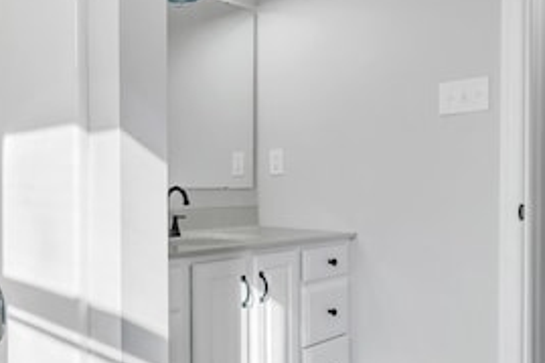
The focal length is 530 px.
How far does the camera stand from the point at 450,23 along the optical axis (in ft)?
7.44

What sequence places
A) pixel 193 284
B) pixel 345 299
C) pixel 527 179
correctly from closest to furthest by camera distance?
pixel 193 284 < pixel 527 179 < pixel 345 299

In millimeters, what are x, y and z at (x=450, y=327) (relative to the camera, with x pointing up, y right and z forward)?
(-577, 666, 2264)

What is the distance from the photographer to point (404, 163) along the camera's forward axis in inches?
94.2

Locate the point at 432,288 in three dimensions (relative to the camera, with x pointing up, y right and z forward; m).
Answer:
(-0.44, 0.61, 2.31)

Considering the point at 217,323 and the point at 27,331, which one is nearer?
the point at 27,331

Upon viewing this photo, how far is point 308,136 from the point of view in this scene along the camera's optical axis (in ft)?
8.78

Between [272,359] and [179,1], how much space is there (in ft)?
5.17

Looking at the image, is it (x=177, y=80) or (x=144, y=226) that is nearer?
(x=144, y=226)

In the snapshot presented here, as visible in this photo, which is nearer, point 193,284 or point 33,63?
point 33,63

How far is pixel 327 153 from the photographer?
2619mm

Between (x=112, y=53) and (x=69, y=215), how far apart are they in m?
0.34

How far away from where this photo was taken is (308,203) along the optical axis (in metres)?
2.68

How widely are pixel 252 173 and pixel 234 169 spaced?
0.53 feet

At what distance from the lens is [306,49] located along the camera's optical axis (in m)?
2.69

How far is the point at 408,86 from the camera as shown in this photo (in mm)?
2384

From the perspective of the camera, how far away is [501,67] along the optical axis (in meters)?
2.12

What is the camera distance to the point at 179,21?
7.74 feet

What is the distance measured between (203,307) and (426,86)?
1.30m

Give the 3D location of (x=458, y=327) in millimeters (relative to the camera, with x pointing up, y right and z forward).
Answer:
(-570, 689, 2243)

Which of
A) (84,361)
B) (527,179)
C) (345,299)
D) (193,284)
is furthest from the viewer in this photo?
(345,299)

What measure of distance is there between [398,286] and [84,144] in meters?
1.72

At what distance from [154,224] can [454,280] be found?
1.53 metres
